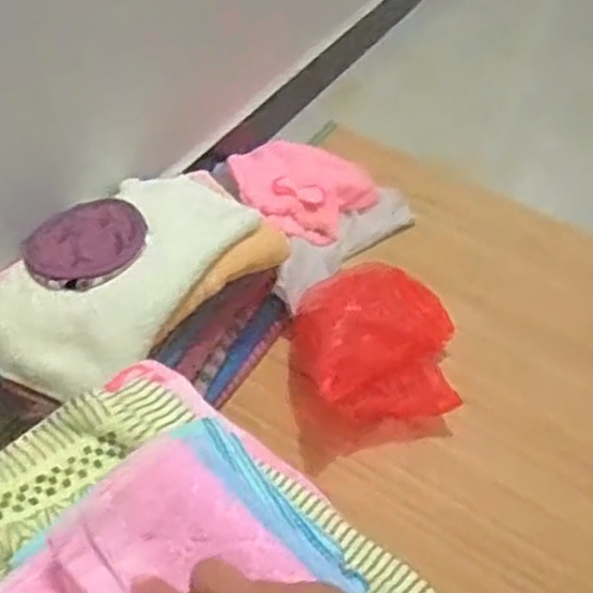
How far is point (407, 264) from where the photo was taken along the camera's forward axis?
113.3cm

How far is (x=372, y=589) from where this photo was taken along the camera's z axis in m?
0.506

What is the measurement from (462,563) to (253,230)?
1.430 feet

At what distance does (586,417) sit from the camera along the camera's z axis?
98.5 centimetres

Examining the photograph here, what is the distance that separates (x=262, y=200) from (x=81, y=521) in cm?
77.4

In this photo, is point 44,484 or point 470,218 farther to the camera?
point 470,218

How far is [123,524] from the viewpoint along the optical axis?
422 mm

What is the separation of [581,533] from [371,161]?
0.696m

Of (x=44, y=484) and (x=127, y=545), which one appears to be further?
(x=44, y=484)

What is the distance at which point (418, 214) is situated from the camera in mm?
1255

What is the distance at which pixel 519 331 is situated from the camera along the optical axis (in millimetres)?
1042

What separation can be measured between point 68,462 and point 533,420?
2.103 ft

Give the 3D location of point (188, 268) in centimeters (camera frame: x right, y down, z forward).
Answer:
(-11.8, -3.0, 84.4)

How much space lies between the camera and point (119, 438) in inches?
21.73

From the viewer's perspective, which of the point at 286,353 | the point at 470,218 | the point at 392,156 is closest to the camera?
the point at 286,353

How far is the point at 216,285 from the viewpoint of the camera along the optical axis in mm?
876

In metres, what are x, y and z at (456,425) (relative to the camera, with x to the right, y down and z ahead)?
(0.198, 0.161, 0.985)

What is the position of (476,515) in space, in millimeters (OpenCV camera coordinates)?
(194, 239, 862)

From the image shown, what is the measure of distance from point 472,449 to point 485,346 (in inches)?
5.58

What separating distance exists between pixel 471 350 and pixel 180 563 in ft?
2.209

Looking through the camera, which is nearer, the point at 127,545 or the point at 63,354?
the point at 127,545

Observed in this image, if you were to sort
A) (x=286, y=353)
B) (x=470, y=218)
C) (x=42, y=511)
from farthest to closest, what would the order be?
(x=470, y=218) > (x=286, y=353) > (x=42, y=511)

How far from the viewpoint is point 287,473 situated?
582 millimetres
